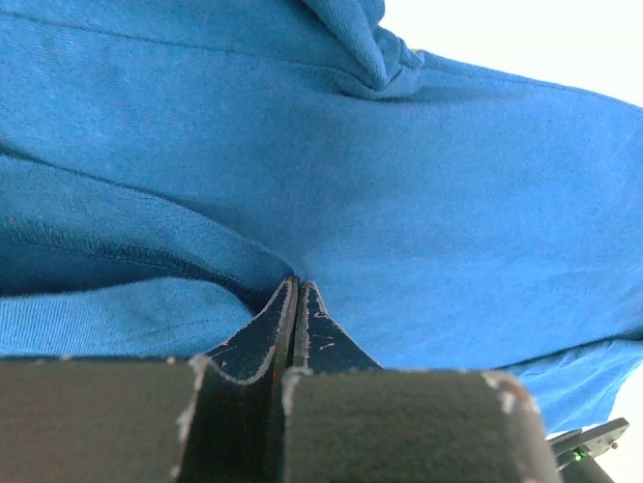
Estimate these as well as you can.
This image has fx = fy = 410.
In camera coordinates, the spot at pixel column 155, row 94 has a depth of 117 millimetres.
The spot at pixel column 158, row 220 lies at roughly 137 millimetres from the camera.
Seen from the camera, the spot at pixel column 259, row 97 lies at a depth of 129 millimetres.
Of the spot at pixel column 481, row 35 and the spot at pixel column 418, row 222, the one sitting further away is the spot at pixel column 418, row 222.
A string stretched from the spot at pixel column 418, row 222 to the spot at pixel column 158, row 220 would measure 110 millimetres.
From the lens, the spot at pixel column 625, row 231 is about 253 millimetres away.
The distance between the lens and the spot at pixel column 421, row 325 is 232 millimetres.
